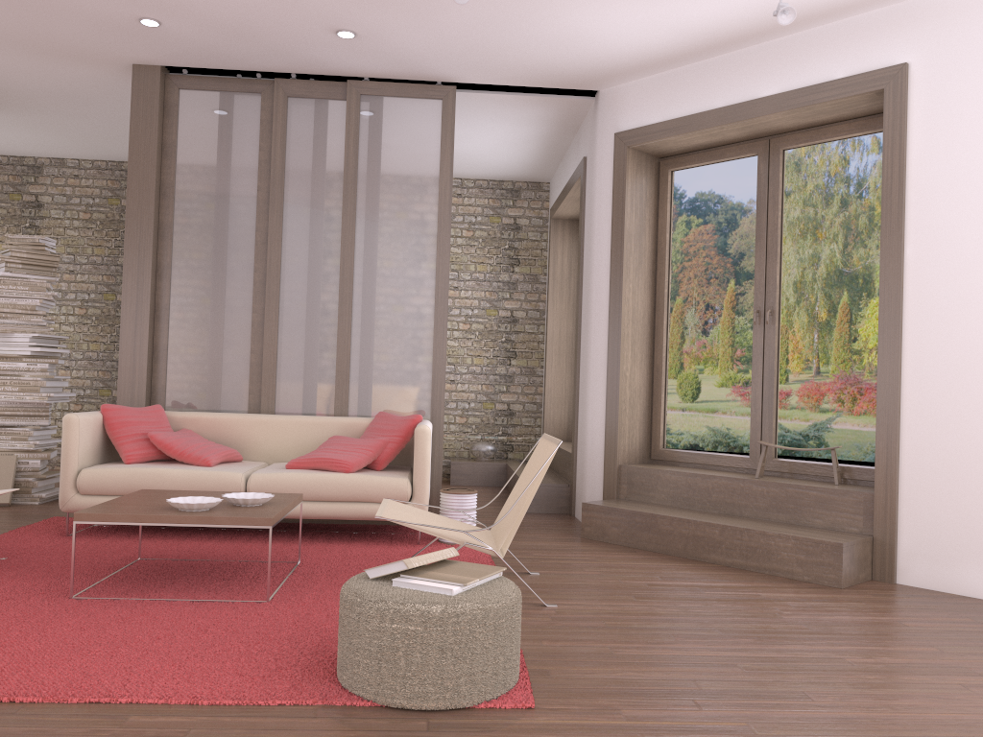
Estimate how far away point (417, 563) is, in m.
2.865
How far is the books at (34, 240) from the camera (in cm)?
675.6
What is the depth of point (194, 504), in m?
3.881
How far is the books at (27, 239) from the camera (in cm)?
676.1
